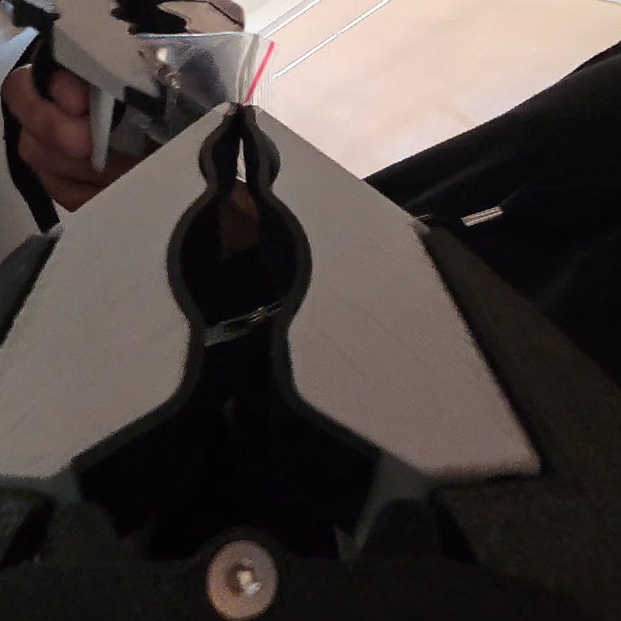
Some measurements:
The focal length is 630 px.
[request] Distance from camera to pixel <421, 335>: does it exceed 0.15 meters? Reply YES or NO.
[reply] NO
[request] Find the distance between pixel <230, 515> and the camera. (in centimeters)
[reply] 31.2
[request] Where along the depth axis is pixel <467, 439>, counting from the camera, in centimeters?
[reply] 7.3
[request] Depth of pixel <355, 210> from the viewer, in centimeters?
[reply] 9.9
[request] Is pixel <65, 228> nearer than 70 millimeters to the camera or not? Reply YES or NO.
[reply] NO
